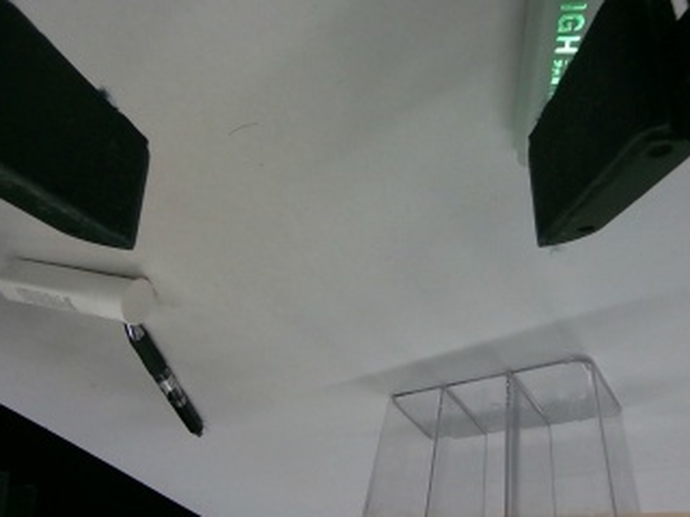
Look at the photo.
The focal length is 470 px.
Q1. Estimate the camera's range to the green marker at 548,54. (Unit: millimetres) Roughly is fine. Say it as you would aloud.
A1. One hundred thirty-two millimetres

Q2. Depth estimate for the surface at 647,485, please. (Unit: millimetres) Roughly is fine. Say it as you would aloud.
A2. Two hundred ninety-nine millimetres

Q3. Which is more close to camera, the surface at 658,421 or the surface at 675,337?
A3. The surface at 675,337

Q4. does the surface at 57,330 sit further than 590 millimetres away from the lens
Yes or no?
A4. No

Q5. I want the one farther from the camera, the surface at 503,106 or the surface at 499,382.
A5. The surface at 499,382

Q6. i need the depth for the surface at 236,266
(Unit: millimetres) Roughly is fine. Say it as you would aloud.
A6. Two hundred fifty-three millimetres

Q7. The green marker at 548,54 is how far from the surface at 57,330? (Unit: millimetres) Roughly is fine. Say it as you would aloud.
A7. Three hundred sixty-six millimetres

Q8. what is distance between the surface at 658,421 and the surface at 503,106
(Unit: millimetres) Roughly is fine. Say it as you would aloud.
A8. Two hundred eleven millimetres

